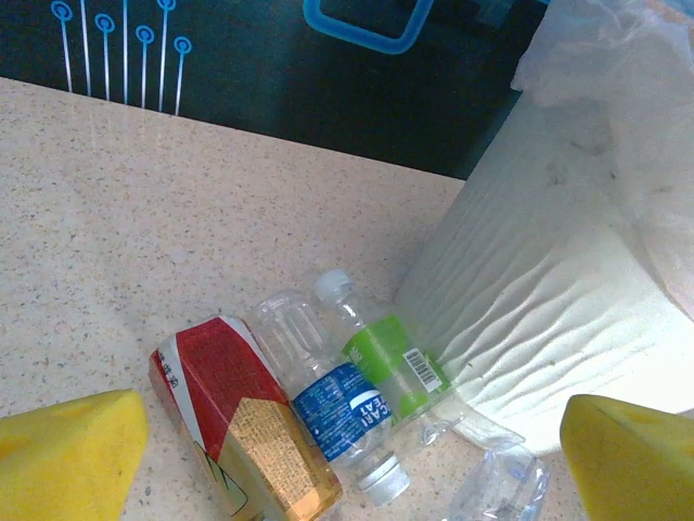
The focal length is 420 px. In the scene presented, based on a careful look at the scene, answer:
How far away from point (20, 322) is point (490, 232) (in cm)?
33.3

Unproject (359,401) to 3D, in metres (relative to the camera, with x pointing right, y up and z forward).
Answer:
(0.009, -0.096, 0.287)

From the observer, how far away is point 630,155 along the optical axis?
189 mm

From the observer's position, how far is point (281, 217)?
455 millimetres

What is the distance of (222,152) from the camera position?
0.487 metres

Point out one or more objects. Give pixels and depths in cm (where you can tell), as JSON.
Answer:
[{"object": "clear bottle", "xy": [493, 488]}, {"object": "red bottle", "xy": [233, 418], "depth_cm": 24.6}, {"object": "green bottle", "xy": [393, 364], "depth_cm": 32.0}, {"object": "blue bottle", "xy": [338, 404], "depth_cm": 27.9}]

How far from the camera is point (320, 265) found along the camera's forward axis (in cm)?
43.3

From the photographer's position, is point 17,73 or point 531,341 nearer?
point 531,341

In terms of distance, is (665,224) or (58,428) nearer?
(58,428)

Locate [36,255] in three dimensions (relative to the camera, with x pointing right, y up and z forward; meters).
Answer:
(-0.246, 0.003, 0.331)

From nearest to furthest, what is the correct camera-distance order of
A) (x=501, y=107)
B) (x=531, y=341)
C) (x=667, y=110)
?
1. (x=667, y=110)
2. (x=531, y=341)
3. (x=501, y=107)

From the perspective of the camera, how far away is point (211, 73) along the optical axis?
1.543 feet

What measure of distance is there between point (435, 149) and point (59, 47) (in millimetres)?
456

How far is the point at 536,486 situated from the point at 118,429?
327 mm

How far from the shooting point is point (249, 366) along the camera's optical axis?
0.884 feet

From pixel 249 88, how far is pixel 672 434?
1.662ft

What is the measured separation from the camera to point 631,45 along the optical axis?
0.179 meters

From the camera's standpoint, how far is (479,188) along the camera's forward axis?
0.302 metres
